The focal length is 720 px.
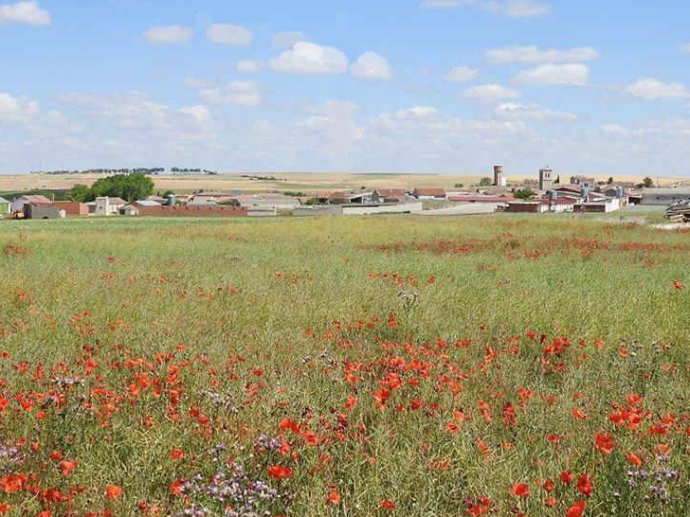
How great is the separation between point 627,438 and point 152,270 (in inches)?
509

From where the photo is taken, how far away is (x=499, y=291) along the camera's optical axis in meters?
12.5

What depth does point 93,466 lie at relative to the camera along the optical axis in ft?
16.0

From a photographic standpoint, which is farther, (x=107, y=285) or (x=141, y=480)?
(x=107, y=285)

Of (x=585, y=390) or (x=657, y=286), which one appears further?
(x=657, y=286)

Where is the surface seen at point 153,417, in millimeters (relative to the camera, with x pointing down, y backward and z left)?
(1224, -5615, 1480)

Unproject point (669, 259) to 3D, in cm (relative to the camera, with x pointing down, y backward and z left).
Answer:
(4, -2014, -923)

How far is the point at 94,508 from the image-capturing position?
4.37 m

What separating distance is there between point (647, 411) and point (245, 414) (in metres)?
3.10

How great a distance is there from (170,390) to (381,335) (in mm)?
4084

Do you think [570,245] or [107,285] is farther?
[570,245]

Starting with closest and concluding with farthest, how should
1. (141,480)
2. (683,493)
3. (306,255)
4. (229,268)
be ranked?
(683,493) → (141,480) → (229,268) → (306,255)

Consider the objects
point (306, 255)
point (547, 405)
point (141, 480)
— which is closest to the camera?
point (141, 480)

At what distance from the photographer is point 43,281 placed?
43.1 feet

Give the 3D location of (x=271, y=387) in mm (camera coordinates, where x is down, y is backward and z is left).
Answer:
(1143, -6394, 648)

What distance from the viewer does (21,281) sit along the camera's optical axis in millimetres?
13000

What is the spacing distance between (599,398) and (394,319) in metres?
3.62

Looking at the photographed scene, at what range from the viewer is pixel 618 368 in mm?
7562

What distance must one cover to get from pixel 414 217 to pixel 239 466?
182 feet

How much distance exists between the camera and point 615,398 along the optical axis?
653cm

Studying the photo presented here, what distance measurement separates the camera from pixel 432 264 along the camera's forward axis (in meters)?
18.2

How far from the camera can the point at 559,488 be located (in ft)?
14.9

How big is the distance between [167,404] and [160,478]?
1146 millimetres
